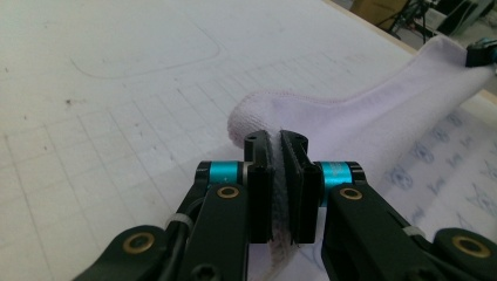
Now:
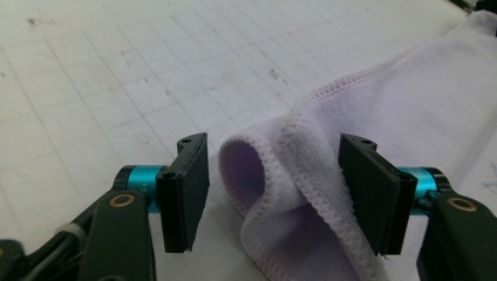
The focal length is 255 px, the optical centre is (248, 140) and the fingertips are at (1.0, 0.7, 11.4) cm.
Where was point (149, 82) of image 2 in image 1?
[157, 149]
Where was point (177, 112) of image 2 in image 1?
[179, 175]
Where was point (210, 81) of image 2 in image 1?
[207, 146]
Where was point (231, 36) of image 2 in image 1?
[226, 105]
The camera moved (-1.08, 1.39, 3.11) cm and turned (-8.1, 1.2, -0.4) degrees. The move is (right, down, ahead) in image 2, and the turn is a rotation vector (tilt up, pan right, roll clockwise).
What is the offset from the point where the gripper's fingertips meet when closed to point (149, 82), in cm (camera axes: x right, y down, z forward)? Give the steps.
In image 1: (157, 149)
Lens distortion: small
With the camera's turn undone = (157, 149) rotated by (8.1, -1.2, 0.4) degrees = (150, 112)
Shift in y = 112 − 82 = 30 px
Pixels from centre = 112 − 140 = -28 px
Depth = (focal length × move down − pixels from centre × move ahead) ÷ shift = (255 × 1.39 − (-28) × 3.11) ÷ 30 = (354.45 − (-87.08)) ÷ 30 = 441.53 ÷ 30 = 14.7 cm
Right of the camera = (x − centre x) × depth ÷ focal length = (149 − 248) × 14.7 ÷ 255 = -5.7 cm
Down from the camera = (y − centre y) × depth ÷ focal length = (82 − 140) × 14.7 ÷ 255 = -3.3 cm
Offset = (right, down, depth) − fingertips = (-5.7, -3.3, 14.7) − (1.0, 0.7, 11.4) = (-6.7, -4.0, 3.3) cm
If I closed now, would that point be between the fingertips? no
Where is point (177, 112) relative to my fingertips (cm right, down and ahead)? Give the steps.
In image 1: (179, 175)
Lens distortion: small
With the camera's turn undone = (179, 175) rotated by (8.1, -1.2, 0.4) degrees = (174, 138)
Shift in y = 138 − 112 = 26 px
Pixels from centre = 138 − 140 = -2 px
Depth = (focal length × move down − pixels from centre × move ahead) ÷ shift = (255 × 1.39 − (-2) × 3.11) ÷ 26 = (354.45 − (-6.22)) ÷ 26 = 360.67 ÷ 26 = 13.9 cm
Right of the camera = (x − centre x) × depth ÷ focal length = (177 − 248) × 13.9 ÷ 255 = -3.9 cm
Down from the camera = (y − centre y) × depth ÷ focal length = (112 − 140) × 13.9 ÷ 255 = -1.5 cm
Offset = (right, down, depth) − fingertips = (-3.9, -1.5, 13.9) − (1.0, 0.7, 11.4) = (-4.9, -2.2, 2.5) cm
If I closed now, would that point be between the fingertips? no
